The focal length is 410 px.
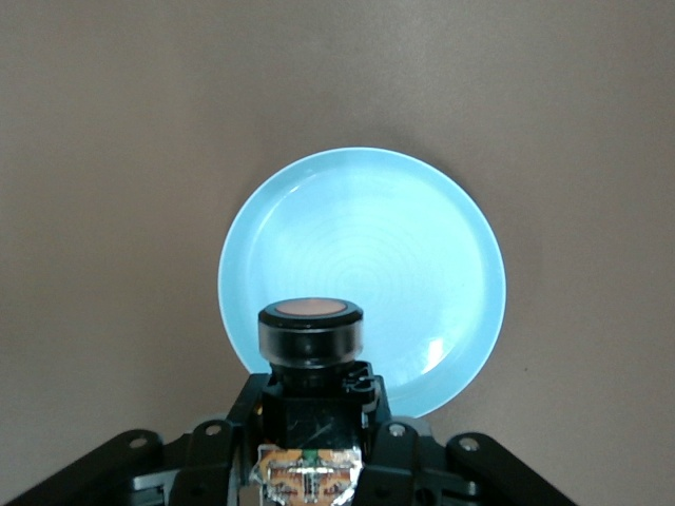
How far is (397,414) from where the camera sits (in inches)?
11.14

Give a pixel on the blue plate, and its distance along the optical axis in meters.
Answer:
[364,269], 0.277 meters

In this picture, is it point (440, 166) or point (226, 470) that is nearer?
point (226, 470)

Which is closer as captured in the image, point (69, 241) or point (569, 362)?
point (569, 362)

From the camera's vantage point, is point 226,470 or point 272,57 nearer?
point 226,470

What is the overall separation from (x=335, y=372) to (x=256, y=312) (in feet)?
0.547

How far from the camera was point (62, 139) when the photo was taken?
0.957 feet

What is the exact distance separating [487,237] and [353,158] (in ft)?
0.319

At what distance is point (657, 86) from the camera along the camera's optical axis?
0.242 m

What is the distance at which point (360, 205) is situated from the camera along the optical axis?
10.61 inches

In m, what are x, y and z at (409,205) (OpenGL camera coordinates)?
(0.045, 0.034, -0.265)

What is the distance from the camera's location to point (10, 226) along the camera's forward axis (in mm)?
308

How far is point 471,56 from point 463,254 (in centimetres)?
12.4

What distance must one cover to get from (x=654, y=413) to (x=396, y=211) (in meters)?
0.223

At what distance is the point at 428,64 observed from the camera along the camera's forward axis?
255 mm

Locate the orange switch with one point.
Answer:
(311, 330)

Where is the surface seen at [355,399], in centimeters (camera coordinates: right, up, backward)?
(0.5, -4.5, -13.0)

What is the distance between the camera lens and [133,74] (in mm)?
278

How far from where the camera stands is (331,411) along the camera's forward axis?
0.128m
